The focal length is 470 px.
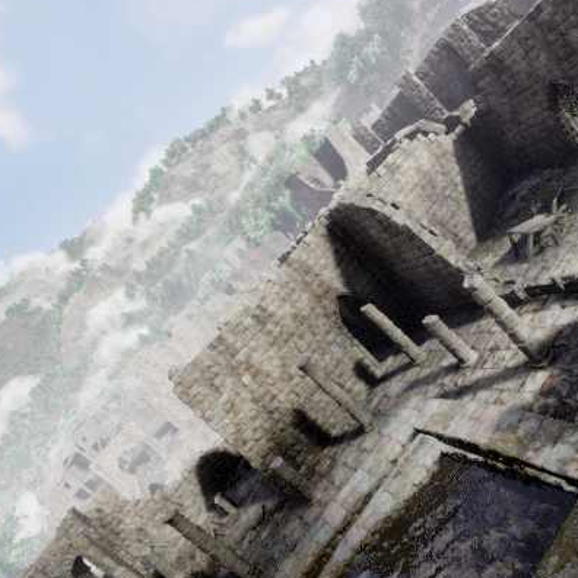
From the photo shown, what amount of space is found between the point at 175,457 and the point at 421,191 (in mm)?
50200

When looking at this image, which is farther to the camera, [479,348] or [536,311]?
[479,348]

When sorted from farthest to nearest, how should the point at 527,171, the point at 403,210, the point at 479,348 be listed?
the point at 527,171 > the point at 403,210 > the point at 479,348

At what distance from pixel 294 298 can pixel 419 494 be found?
1038cm

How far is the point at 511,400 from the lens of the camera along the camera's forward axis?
12477 millimetres

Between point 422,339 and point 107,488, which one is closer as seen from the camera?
point 422,339

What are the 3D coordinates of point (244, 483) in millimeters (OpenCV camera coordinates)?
(-2278, 10587, 25288)

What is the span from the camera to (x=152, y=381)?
2627 inches

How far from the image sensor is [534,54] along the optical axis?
19.2 metres

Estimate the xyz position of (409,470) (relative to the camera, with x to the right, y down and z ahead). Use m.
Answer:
(3.93, 5.85, 14.50)

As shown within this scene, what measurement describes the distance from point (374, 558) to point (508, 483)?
14.9ft

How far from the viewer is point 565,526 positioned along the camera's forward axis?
809 cm

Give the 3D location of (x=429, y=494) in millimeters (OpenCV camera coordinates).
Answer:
(4082, 5881, 12851)

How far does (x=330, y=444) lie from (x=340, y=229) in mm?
9783

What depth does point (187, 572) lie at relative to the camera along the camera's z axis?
69.8 feet

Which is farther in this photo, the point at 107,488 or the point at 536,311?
the point at 107,488

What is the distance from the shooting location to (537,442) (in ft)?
33.4

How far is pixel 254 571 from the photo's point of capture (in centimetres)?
1651

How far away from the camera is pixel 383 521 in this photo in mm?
13601

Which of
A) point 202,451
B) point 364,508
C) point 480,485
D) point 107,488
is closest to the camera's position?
point 480,485

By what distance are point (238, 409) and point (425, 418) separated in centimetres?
807

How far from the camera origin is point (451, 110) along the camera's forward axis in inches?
1267

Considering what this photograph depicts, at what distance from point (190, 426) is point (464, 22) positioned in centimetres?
5597
